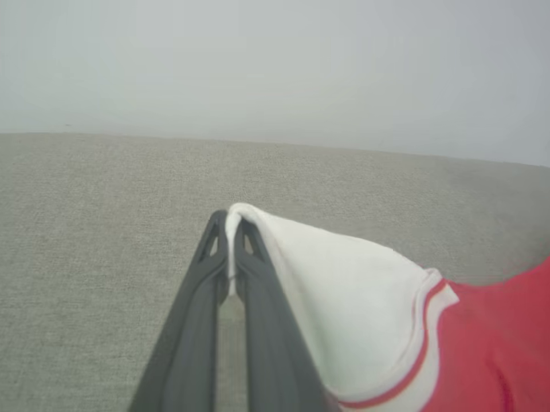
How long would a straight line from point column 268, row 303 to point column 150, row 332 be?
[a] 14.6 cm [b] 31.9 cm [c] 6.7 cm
[a] 14.6 cm
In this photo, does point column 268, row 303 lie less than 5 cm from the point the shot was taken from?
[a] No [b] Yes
[a] No
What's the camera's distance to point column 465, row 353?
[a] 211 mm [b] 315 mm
[a] 211 mm
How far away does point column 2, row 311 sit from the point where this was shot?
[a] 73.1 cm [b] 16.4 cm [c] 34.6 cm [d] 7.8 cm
[b] 16.4 cm
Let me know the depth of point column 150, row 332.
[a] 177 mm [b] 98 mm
[a] 177 mm
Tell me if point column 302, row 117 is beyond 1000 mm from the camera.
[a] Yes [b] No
[b] No
